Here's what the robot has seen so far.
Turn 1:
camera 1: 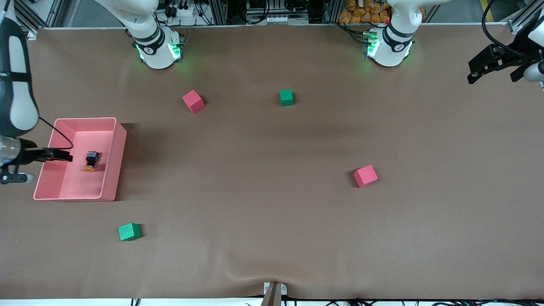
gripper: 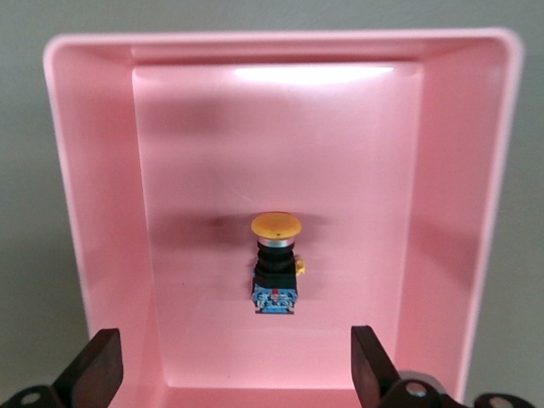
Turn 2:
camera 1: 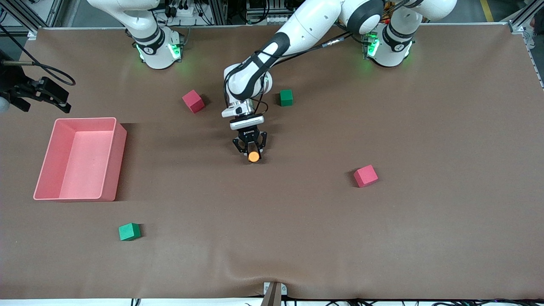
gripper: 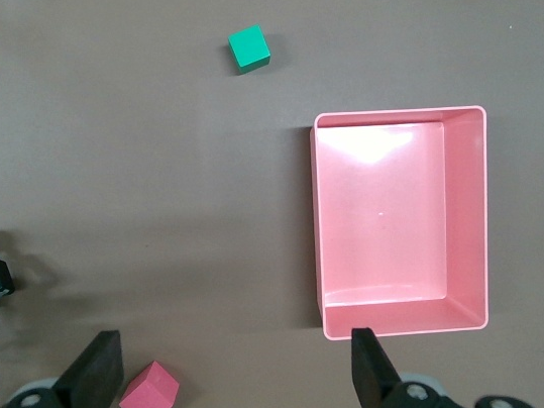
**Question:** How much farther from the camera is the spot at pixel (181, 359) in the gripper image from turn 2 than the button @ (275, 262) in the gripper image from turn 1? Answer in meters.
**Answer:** 0.348

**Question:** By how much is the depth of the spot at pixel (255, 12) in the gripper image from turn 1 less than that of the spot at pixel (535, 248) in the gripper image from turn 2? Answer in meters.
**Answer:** 0.389

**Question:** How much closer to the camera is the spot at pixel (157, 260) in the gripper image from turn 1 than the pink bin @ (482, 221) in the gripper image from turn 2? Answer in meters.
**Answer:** 0.240

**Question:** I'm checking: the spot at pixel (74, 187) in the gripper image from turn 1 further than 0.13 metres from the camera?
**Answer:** Yes

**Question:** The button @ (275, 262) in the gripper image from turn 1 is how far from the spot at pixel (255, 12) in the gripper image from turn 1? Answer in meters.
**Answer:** 0.187

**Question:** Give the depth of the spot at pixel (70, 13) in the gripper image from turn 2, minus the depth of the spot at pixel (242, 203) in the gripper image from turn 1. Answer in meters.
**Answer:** 0.260

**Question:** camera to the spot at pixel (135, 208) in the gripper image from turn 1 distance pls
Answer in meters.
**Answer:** 0.306

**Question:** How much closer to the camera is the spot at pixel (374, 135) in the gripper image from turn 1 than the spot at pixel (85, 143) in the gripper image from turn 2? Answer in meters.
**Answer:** 0.302

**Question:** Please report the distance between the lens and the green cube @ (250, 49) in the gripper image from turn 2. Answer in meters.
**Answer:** 0.565

